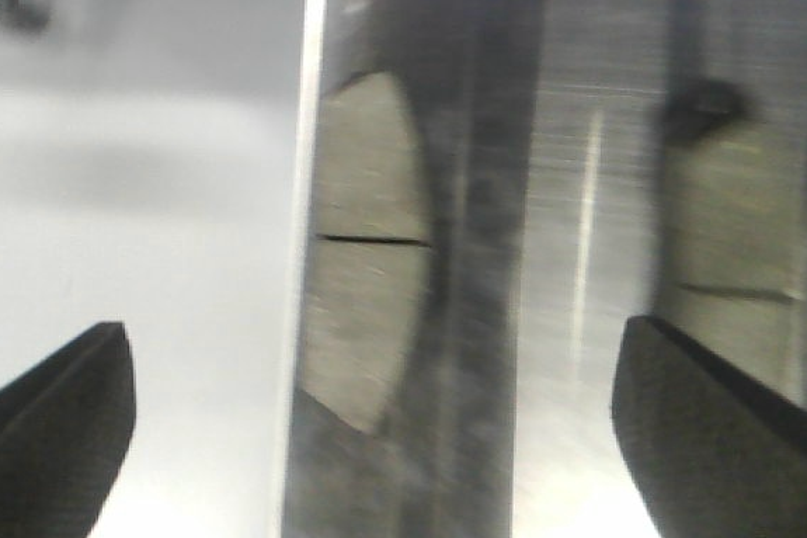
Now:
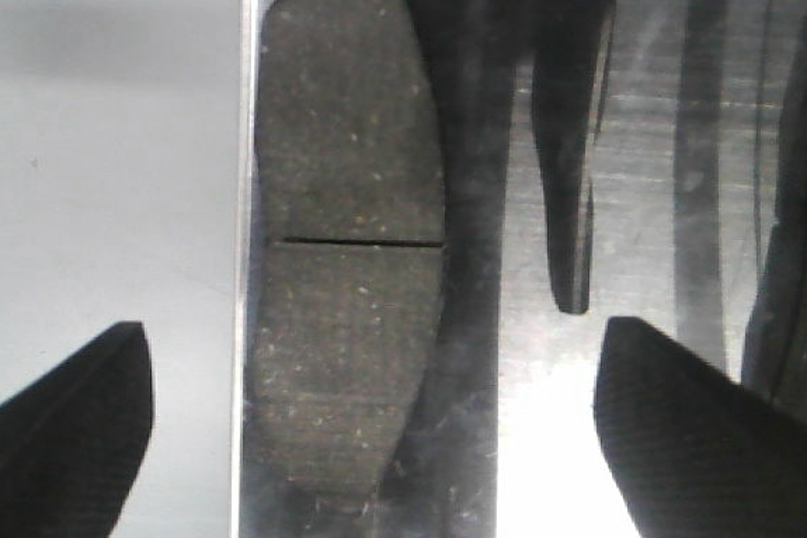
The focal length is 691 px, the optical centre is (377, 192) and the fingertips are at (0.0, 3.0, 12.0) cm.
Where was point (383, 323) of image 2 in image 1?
[390, 294]
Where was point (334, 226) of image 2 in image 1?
[358, 228]
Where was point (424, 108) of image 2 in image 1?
[416, 157]
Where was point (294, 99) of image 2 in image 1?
[335, 148]
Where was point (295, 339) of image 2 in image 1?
[332, 303]
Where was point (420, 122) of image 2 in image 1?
[413, 165]
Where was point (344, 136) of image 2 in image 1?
[364, 172]
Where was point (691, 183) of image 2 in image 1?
[582, 213]
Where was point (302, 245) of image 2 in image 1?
[339, 241]
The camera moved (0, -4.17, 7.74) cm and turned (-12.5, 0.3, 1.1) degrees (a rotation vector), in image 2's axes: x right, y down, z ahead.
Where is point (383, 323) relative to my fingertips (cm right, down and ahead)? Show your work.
Same point in image 1: (390, 294)
Lens distortion: small
Without the rotation = (390, 294) rotated by (12.5, -0.3, -1.1) degrees = (387, 142)
Parallax in y = 142 - 323 = -181 px
Pixels from centre = 142 - 192 = -50 px
Depth = (focal length * move down - pixels from centre * move ahead) / parallax = (691 * (-4.17) - (-50) * 7.74) / (-181) = (-2881.47 - (-387)) / (-181) = -2494.47 / (-181) = 13.8 cm
Right of the camera = (x - centre x) * depth / focal length = (383 - 377) * 13.8 / 691 = 0.1 cm
Down from the camera = (y - centre y) * depth / focal length = (323 - 192) * 13.8 / 691 = 2.6 cm
From the fingertips = (right, down, depth) - fingertips = (0.1, 2.6, 13.8) - (0.0, 3.0, 12.0) = (0.1, -0.4, 1.8) cm
Between the fingers? no
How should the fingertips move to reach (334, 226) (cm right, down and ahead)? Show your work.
Same point in image 1: (358, 228)
Lens distortion: small
Without the rotation = (358, 228) rotated by (12.5, -0.3, -1.1) degrees = (353, 77)
Parallax in y = 77 - 226 = -149 px
Pixels from centre = 77 - 192 = -115 px
Depth = (focal length * move down - pixels from centre * move ahead) / parallax = (691 * (-4.17) - (-115) * 7.74) / (-149) = (-2881.47 - (-890.1)) / (-149) = -1991.37 / (-149) = 13.4 cm
Right of the camera = (x - centre x) * depth / focal length = (334 - 377) * 13.4 / 691 = -0.8 cm
Down from the camera = (y - centre y) * depth / focal length = (226 - 192) * 13.4 / 691 = 0.7 cm
From the fingertips = (right, down, depth) - fingertips = (-0.8, 0.7, 13.4) - (0.0, 3.0, 12.0) = (-0.8, -2.3, 1.4) cm
Between the fingers? no
